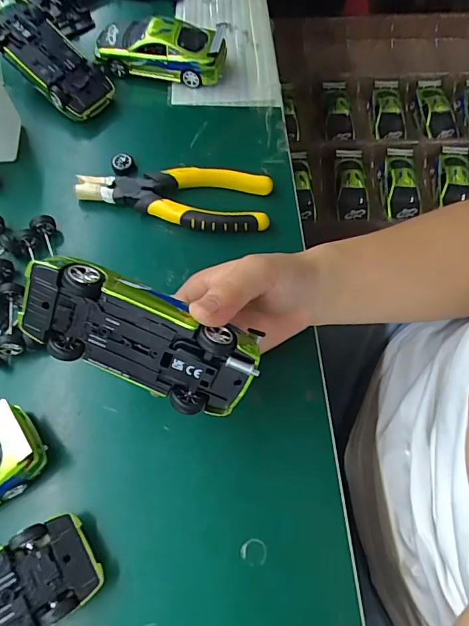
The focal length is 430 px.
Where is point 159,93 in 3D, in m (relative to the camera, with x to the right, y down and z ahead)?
(-0.074, -0.219, 0.430)

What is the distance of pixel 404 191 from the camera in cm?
63.2

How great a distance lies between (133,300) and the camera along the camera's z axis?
22.4cm

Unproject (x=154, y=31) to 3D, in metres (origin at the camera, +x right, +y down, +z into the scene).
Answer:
(-0.075, -0.262, 0.403)

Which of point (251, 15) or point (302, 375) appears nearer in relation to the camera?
point (302, 375)

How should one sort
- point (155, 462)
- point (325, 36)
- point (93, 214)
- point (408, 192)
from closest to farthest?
1. point (155, 462)
2. point (93, 214)
3. point (408, 192)
4. point (325, 36)

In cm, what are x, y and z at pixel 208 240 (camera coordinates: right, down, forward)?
(-2.2, -6.1, 36.2)

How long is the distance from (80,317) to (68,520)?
0.130m

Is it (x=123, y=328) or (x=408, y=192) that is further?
(x=408, y=192)

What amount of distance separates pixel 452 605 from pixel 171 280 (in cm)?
31.3

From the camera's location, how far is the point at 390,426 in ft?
1.195

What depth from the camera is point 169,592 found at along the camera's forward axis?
0.267 m

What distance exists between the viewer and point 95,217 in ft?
1.224

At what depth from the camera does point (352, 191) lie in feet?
2.090

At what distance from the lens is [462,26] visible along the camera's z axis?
2.428 feet

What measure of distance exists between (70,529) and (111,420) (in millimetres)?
71

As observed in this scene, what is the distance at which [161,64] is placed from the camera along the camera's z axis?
406 mm

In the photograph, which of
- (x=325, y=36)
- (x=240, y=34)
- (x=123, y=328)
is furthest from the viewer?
(x=325, y=36)

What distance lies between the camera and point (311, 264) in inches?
11.33

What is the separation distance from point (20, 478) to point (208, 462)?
0.118 meters

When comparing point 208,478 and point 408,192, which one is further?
point 408,192

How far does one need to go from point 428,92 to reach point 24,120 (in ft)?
2.055

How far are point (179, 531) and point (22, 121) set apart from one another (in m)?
0.388
